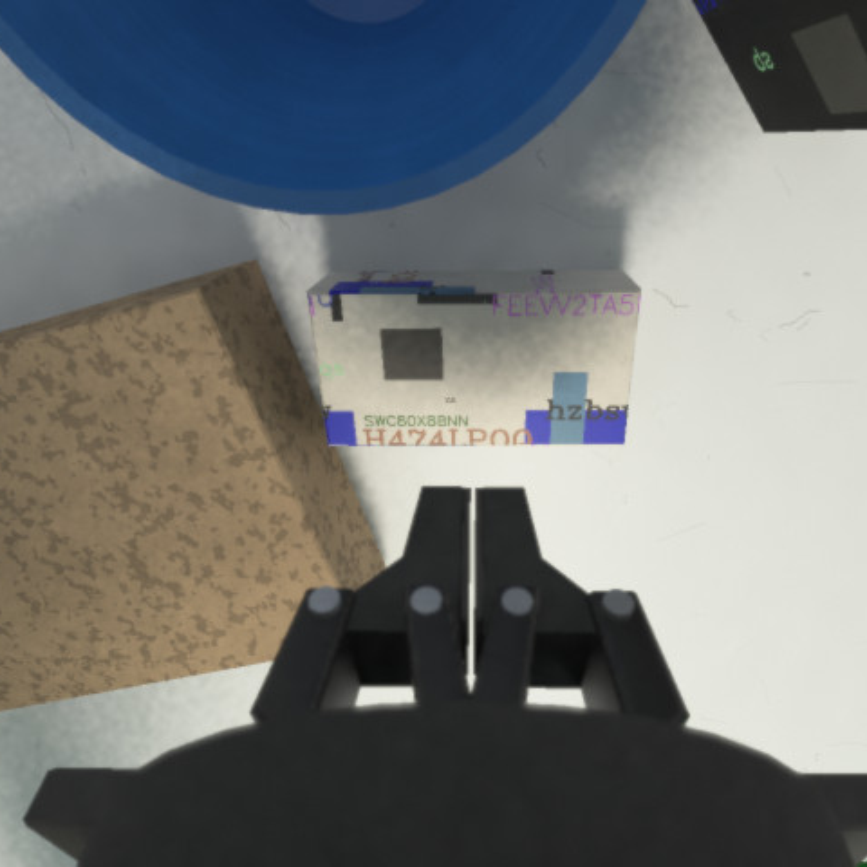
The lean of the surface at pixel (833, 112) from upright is 0 degrees.
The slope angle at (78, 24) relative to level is 63 degrees.
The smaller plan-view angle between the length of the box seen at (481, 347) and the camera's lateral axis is 3 degrees.
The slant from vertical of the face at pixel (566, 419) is 90 degrees.
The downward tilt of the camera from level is 63 degrees.
